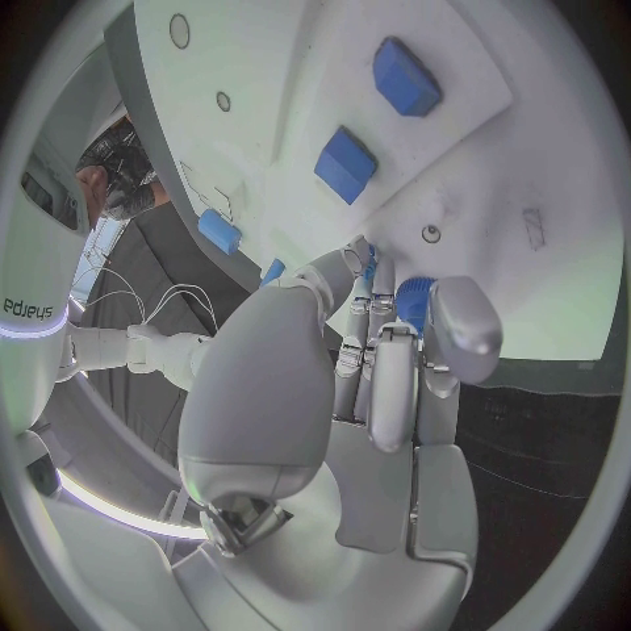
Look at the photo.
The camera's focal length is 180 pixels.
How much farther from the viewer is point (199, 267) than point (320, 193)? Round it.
32 inches
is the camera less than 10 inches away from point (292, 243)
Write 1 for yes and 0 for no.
1
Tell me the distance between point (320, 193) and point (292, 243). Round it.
3 inches
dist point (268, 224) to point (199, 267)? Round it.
40 inches
